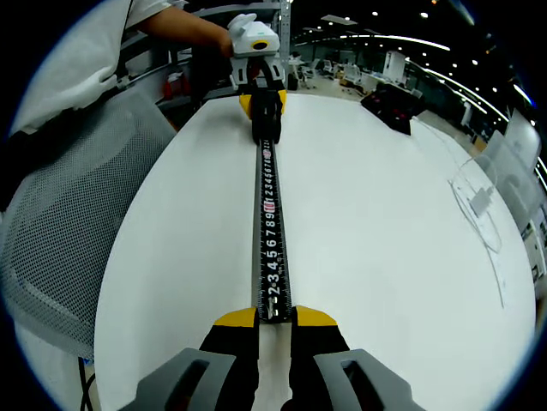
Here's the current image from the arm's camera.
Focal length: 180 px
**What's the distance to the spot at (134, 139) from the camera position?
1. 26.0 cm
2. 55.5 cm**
1

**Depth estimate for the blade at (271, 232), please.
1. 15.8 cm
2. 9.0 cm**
1

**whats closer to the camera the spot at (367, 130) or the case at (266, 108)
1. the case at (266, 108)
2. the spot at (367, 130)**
1

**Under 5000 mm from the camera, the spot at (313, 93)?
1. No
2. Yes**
2

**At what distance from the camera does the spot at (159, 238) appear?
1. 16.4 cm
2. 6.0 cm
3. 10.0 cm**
1

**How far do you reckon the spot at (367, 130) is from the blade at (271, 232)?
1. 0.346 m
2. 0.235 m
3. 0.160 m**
1

